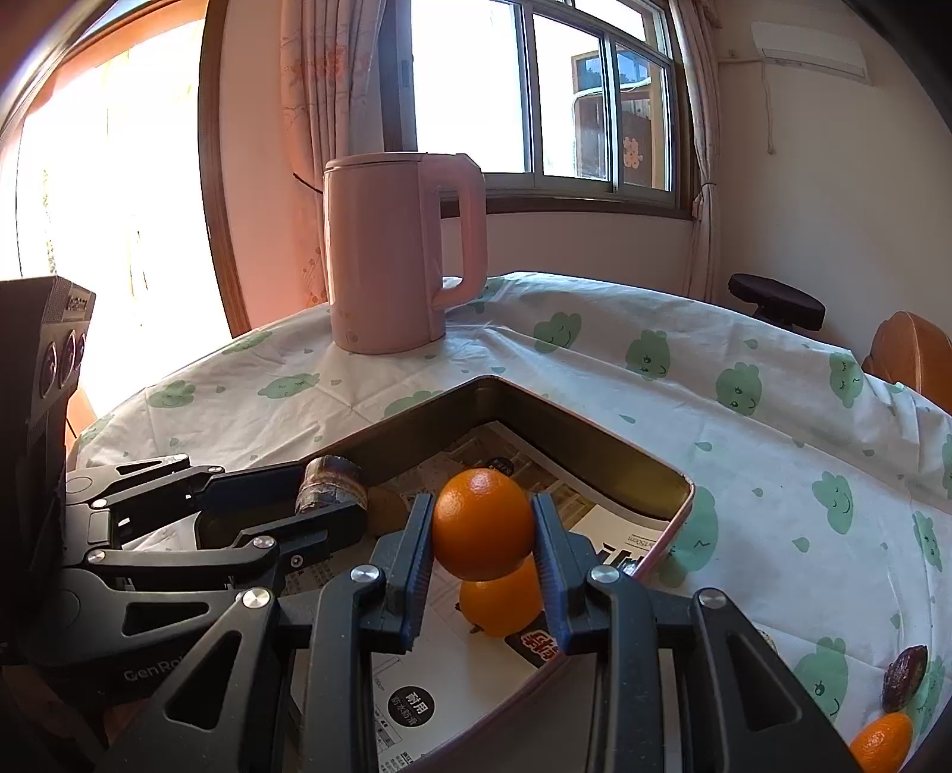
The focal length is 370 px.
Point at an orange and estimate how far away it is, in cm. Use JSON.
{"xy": [484, 527], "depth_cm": 10.2}
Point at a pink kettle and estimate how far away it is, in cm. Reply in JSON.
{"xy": [381, 200], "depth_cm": 30.4}
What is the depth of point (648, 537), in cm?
16.6
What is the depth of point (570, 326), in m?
0.36
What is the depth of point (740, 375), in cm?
26.2
